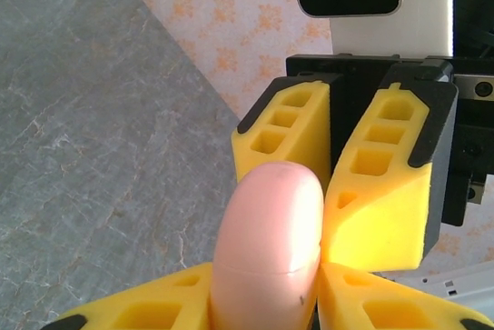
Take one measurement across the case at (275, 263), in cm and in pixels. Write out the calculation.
Actual size ≈ 2.3 cm
Edge pixels: (213, 257), (317, 267)
Size in the image = √((317 - 213)² + (267 - 257)²) = 104 px
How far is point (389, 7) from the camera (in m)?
0.133
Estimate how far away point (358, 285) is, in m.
0.077
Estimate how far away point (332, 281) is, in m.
0.076
